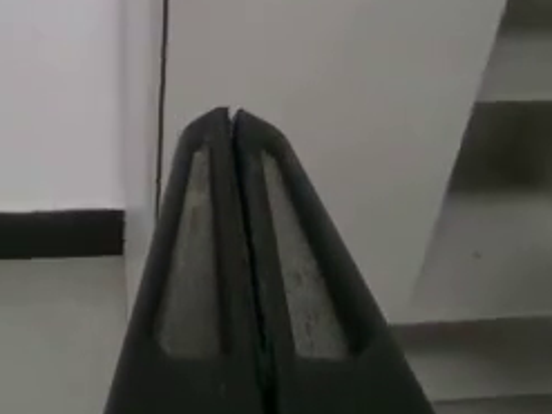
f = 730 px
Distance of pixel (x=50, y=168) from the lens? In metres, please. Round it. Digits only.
0.68
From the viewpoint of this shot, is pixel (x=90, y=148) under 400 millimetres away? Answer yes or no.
no
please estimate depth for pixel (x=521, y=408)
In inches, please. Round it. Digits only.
29
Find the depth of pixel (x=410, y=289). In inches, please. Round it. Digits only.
24
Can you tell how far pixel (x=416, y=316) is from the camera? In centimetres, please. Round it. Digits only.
62
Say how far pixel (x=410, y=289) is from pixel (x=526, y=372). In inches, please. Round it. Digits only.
9
